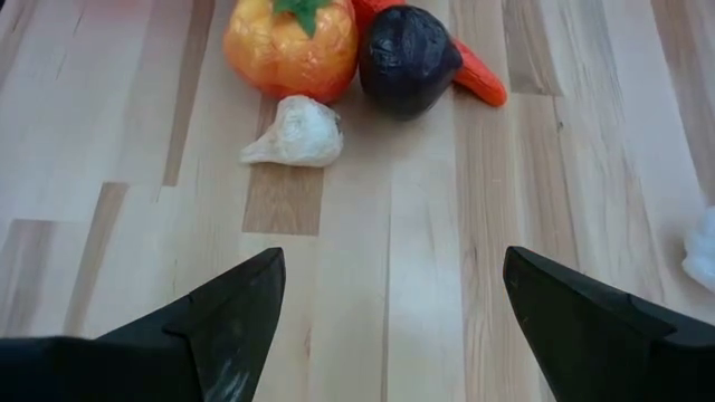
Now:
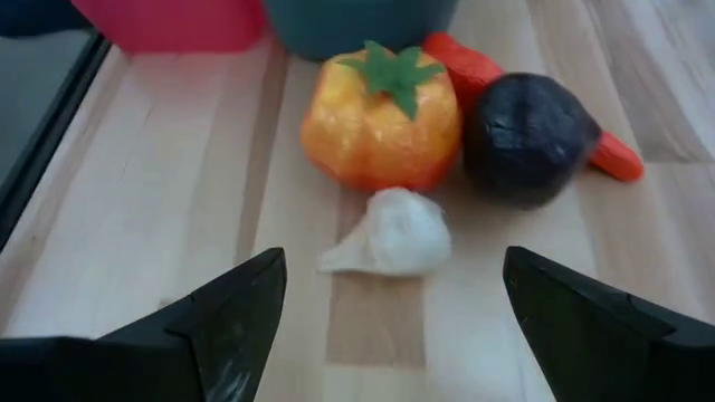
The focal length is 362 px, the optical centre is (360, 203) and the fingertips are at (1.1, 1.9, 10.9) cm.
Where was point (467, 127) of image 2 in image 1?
[360, 48]
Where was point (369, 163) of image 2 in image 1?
[277, 72]
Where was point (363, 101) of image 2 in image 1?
[271, 18]
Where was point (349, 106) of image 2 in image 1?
[259, 22]
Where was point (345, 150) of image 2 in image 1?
[257, 59]
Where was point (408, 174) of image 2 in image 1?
[309, 84]
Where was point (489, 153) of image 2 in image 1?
[372, 70]
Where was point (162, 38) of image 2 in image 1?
out of view
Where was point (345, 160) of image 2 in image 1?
[258, 68]
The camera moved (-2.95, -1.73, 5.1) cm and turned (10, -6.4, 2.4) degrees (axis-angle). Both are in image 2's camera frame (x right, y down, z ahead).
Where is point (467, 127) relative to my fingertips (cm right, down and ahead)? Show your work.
Same point in image 1: (360, 48)
Lens distortion: small
Corrected for the turn = (360, 48) rotated by (-10, 6.4, -2.4) degrees = (395, 117)
Parallax in x = 395 - 467 = -72 px
Pixels from centre = 395 - 360 = 35 px
Depth = (focal length * move right - pixels from centre * move ahead) / parallax = (362 * (-2.95) - 35 * 5.1) / (-72) = (-1067.9 - 178.5) / (-72) = -1246.4 / (-72) = 17.3 cm
Right of the camera = (x - centre x) * depth / focal length = (467 - 360) * 17.3 / 362 = 5.1 cm
Down from the camera = (y - centre y) * depth / focal length = (127 - 203) * 17.3 / 362 = -3.6 cm
From the fingertips = (right, down, depth) - fingertips = (5.1, -3.6, 17.3) - (1.1, 1.9, 10.9) = (4.0, -5.5, 6.4) cm
Would closing now pinch that exact spot? no
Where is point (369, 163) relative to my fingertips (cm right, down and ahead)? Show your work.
Same point in image 1: (277, 72)
Lens distortion: small
Corrected for the turn = (277, 72) rotated by (-10, 6.4, -2.4) degrees = (318, 144)
Parallax in x = 318 - 369 = -51 px
Pixels from centre = 318 - 360 = -42 px
Depth = (focal length * move right - pixels from centre * move ahead) / parallax = (362 * (-2.95) - (-42) * 5.1) / (-51) = (-1067.9 - (-214.2)) / (-51) = -853.7 / (-51) = 16.7 cm
Right of the camera = (x - centre x) * depth / focal length = (369 - 360) * 16.7 / 362 = 0.4 cm
Down from the camera = (y - centre y) * depth / focal length = (163 - 203) * 16.7 / 362 = -1.8 cm
From the fingertips = (right, down, depth) - fingertips = (0.4, -1.8, 16.7) - (1.1, 1.9, 10.9) = (-0.7, -3.7, 5.8) cm
Would closing now pinch that exact spot? no
